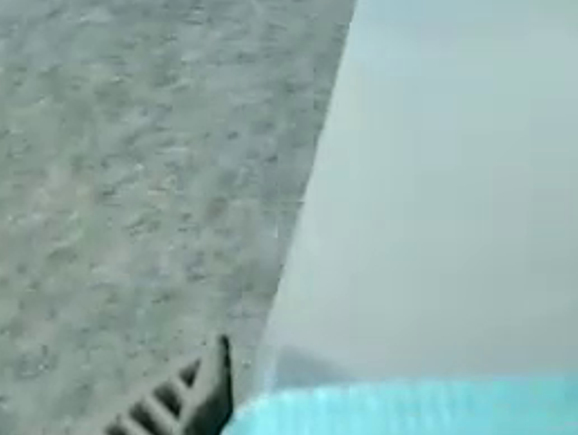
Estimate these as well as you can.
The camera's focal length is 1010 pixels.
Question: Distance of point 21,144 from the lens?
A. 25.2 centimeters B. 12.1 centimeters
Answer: A

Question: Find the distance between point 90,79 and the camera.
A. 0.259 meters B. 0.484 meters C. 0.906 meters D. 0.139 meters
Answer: A

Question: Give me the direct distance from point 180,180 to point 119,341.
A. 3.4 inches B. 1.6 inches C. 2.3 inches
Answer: B

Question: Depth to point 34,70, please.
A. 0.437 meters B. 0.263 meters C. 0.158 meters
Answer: B

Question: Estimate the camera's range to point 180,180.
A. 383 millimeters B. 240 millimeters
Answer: B

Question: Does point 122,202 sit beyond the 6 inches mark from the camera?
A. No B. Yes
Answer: B

